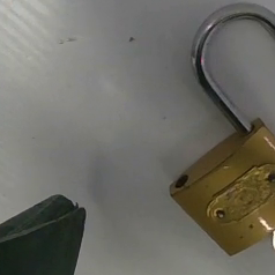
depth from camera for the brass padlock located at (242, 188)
It's roughly 0.153 m from the lens.
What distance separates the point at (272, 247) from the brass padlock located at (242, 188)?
Straight line: 0.035 m.
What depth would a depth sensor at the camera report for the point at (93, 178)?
Looks like 0.167 m.
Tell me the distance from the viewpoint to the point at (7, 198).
Roughly 0.172 m from the viewpoint.
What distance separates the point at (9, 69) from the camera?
The depth is 0.154 m.
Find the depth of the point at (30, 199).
About 0.172 m from the camera.
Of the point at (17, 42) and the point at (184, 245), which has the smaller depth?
Looks like the point at (17, 42).
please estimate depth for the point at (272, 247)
It's roughly 0.174 m from the lens.
